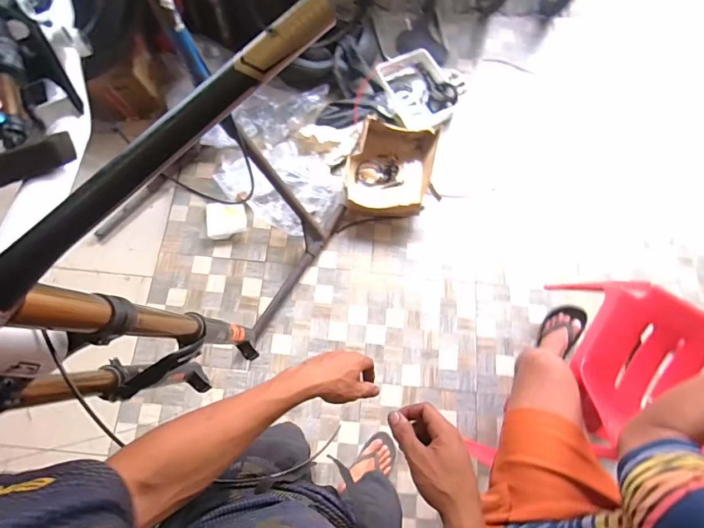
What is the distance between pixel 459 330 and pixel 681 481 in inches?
36.83

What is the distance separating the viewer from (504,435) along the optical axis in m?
0.90

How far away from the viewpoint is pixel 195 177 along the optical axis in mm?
1612

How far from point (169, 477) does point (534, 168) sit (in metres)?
1.78

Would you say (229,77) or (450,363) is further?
(450,363)

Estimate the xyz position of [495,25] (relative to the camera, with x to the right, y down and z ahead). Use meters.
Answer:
(0.664, -1.105, 1.880)

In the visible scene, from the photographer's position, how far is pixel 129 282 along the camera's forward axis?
1.44 meters

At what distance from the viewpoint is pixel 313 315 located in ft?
4.77

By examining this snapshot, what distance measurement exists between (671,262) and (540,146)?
68.6 cm

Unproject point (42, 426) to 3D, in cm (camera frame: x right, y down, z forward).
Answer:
(-101.7, 53.3, 129.2)

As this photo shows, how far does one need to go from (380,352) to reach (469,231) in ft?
1.97

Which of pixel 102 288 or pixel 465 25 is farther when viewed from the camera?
pixel 465 25

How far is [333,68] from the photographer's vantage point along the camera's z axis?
5.481ft

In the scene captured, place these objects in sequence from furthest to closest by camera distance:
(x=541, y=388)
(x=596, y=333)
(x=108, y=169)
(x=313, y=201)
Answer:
1. (x=313, y=201)
2. (x=596, y=333)
3. (x=541, y=388)
4. (x=108, y=169)

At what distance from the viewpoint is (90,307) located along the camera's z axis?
389 mm

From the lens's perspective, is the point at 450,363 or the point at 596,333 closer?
the point at 596,333

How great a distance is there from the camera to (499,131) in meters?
1.78

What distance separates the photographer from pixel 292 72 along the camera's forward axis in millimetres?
1685

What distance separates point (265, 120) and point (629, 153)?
1559 millimetres

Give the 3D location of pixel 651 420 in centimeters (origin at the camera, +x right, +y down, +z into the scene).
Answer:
(51.6, 26.9, 70.6)

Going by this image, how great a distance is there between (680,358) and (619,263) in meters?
0.64

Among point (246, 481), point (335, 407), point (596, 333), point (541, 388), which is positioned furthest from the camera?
point (335, 407)

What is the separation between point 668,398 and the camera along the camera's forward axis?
27.82 inches
